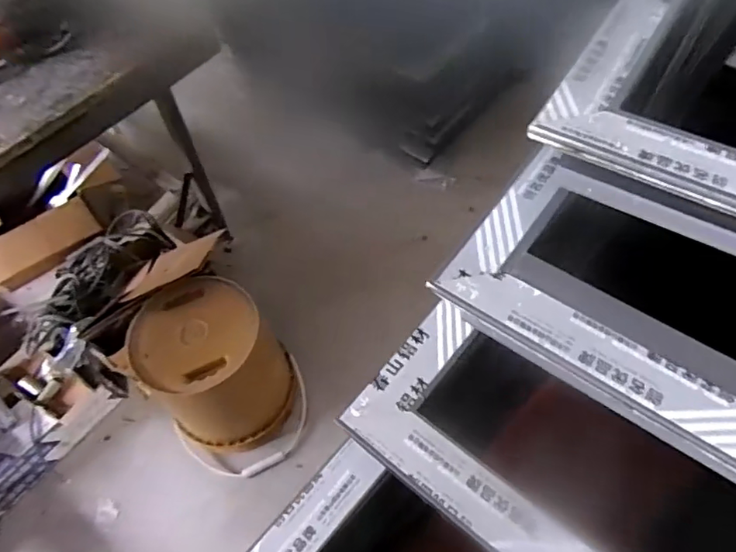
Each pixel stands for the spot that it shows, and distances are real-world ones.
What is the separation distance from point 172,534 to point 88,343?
1.546 feet

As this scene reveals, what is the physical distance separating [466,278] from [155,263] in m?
1.069

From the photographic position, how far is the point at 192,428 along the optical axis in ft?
4.165

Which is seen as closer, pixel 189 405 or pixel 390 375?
pixel 390 375

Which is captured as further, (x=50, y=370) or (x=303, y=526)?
(x=50, y=370)

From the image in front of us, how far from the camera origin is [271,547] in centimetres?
48.3

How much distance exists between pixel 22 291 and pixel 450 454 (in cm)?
155.3

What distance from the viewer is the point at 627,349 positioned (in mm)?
386

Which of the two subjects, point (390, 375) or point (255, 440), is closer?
point (390, 375)

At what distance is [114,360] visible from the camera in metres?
1.245

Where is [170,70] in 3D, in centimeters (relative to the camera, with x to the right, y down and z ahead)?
(-40.6, -42.3, 111.4)

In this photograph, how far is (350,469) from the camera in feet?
1.674

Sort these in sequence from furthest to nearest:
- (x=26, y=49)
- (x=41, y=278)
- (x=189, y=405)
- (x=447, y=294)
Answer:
(x=41, y=278) → (x=189, y=405) → (x=26, y=49) → (x=447, y=294)

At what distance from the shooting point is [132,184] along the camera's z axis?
1.726m

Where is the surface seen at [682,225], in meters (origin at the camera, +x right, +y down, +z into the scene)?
(0.255, -0.041, 0.430)

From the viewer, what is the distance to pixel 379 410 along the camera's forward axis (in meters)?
0.460

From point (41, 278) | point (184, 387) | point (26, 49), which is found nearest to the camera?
point (26, 49)

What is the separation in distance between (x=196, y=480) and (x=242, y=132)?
1.165 metres

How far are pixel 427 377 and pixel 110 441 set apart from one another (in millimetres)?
1172

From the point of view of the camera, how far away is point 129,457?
4.379ft

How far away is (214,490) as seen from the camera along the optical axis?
4.093ft

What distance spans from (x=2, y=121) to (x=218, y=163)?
104.1 centimetres

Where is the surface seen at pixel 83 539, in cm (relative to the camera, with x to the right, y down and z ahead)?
(-68.5, 63.7, 130.8)
